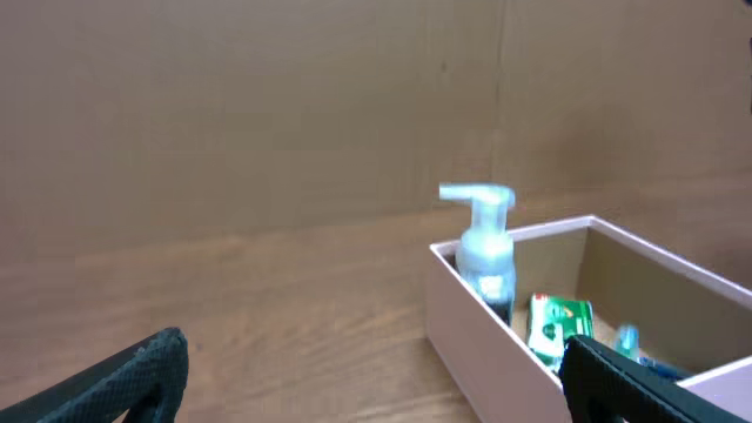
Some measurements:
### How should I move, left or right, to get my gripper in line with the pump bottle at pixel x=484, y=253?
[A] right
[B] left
[A]

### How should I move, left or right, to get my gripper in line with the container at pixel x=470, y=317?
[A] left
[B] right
[B]

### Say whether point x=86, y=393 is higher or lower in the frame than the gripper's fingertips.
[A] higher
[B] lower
[B]

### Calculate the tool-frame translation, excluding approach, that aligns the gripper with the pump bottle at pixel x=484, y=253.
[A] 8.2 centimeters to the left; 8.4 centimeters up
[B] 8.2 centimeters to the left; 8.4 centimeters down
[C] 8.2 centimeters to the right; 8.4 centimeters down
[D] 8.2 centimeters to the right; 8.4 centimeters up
[C]

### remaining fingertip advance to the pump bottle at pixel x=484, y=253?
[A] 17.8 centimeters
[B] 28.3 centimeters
[A]

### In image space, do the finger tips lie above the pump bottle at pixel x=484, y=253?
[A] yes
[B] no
[B]

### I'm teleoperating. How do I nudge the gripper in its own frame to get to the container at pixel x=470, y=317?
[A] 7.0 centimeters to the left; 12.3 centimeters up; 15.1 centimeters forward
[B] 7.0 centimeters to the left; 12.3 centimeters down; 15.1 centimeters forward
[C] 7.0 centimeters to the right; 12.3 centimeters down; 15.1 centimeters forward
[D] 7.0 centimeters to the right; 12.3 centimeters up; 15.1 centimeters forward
[C]

